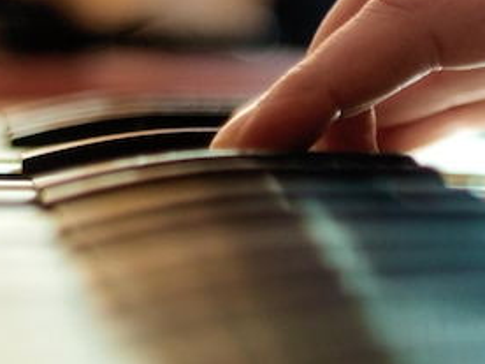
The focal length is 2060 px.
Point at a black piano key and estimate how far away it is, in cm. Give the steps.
Position in the image: (206, 167)
Edge pixels: (34, 178), (413, 160)
Size in pixels = √((413 - 34)² + (178 - 160)²) = 379 px
Physical size ≈ 9.2 cm
Depth = focal length · physical size / size in pixels = 2060 · 9.2 / 379 = 50.0 cm
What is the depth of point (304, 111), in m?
0.52
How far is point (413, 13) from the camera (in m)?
0.51
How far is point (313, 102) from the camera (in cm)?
52.1
